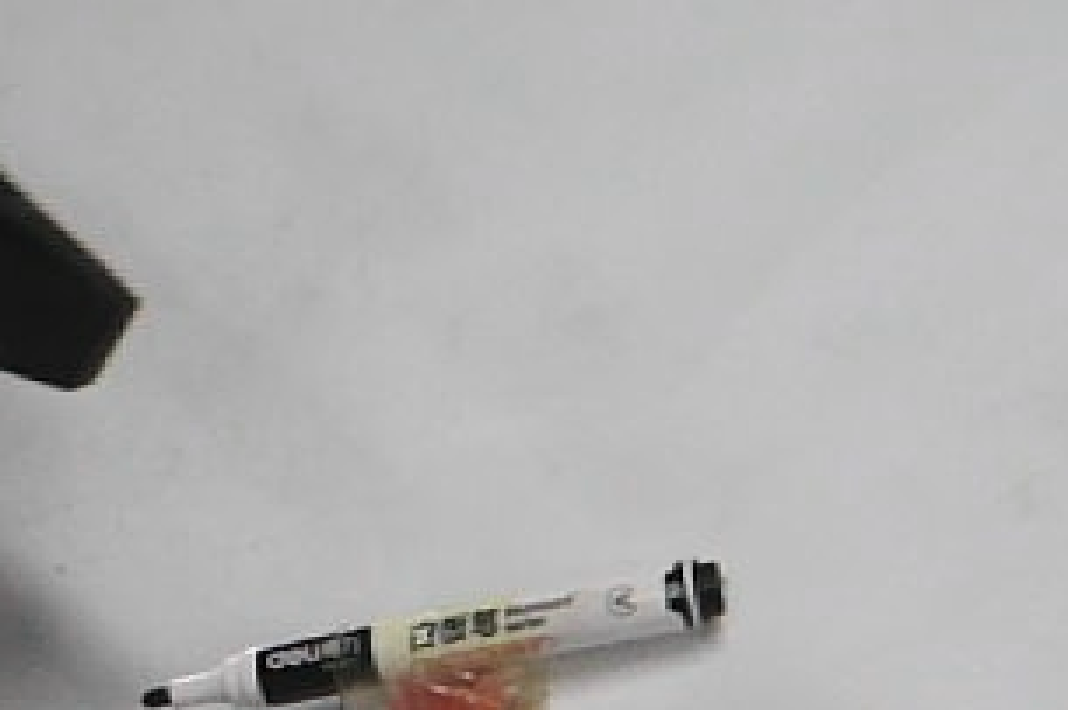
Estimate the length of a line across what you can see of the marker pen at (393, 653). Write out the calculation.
Actual size ~ 13.8 cm
Endpoints: (144, 702), (722, 590)
Size in pixels = sqrt((722 - 144)**2 + (702 - 590)**2) = 589 px
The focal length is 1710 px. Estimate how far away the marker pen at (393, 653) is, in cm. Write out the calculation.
Distance = focal length * actual size / size in pixels = 1710 * 13.8 / 589 = 40.1 cm
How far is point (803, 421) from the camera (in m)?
0.411
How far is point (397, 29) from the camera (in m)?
0.515
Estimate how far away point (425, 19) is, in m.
0.514
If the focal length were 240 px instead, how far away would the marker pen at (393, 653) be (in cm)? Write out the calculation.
Distance = focal length * actual size / size in pixels = 240 * 13.8 / 589 = 5.6 cm
